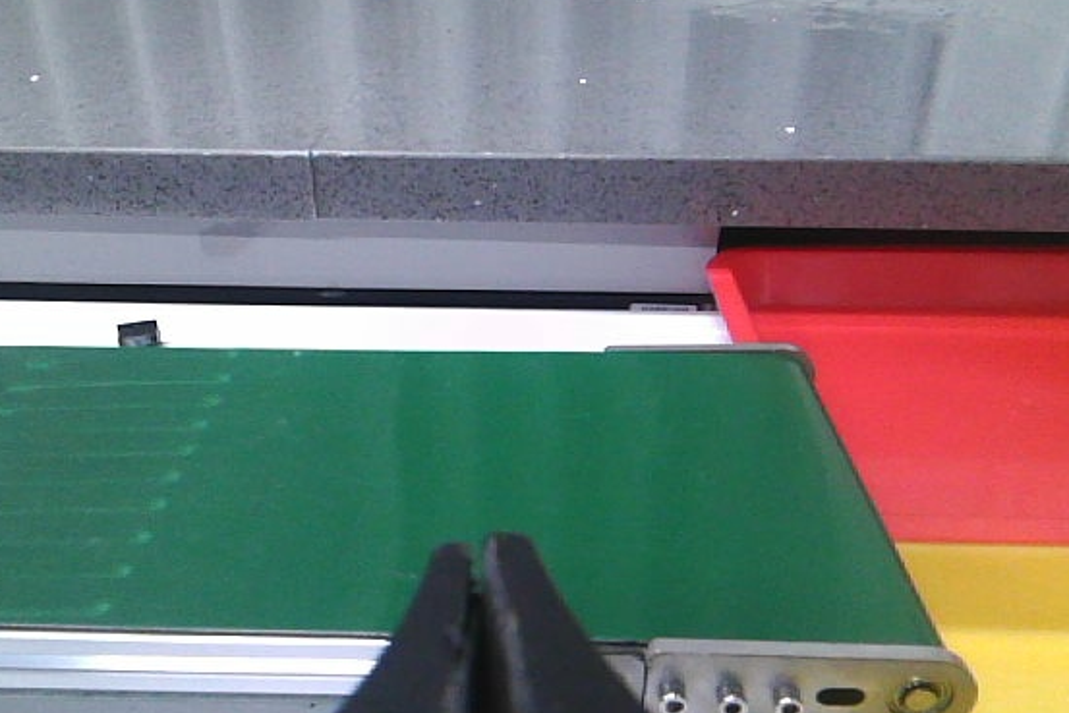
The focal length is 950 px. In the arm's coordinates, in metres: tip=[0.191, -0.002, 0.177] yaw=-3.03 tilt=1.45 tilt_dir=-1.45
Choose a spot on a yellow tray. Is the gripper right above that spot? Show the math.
Yellow tray: at (1004, 688)
Spot straight below the gripper: below the image
Error right in the image ≈ 0.157 m
Error up in the image ≈ 0.138 m
Image right, in the arm's axes = (cos(yaw), sin(yaw)) = (cos(-3.03), sin(-3.03)) = (-0.994, -0.111)
Image up, in the arm's axes = (-sin(yaw), cos(yaw)) = (0.111, -0.994)
Move = error right * image right + error up * image up = 0.157 * (-0.994, -0.111) + 0.138 * (0.111, -0.994) = (-0.141, -0.155) m
Goal = tip + move = (0.191, -0.002) + (-0.141, -0.155) = (0.050, -0.157) m
Length of the move = sqrt((-0.141)^2 + (-0.155)^2) = 0.210 m
Lined up (within 0.02 m)? 0.210 >= 0.02, so no
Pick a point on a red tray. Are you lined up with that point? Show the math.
Red tray: at (946, 387)
Spot straight below the gripper: below the image
Error right in the image ≈ 0.220 m
Error up in the image ≈ 0.329 m
Image right, in the arm's axes = (cos(yaw), sin(yaw)) = (cos(-3.03), sin(-3.03)) = (-0.994, -0.111)
Image up, in the arm's axes = (-sin(yaw), cos(yaw)) = (0.111, -0.994)
Move = error right * image right + error up * image up = 0.220 * (-0.994, -0.111) + 0.329 * (0.111, -0.994) = (-0.182, -0.351) m
Goal = tip + move = (0.191, -0.002) + (-0.182, -0.351) = (0.009, -0.353) m
Length of the move = sqrt((-0.182)^2 + (-0.351)^2) = 0.395 m
Lined up (within 0.02 m)? 0.395 >= 0.02, so no
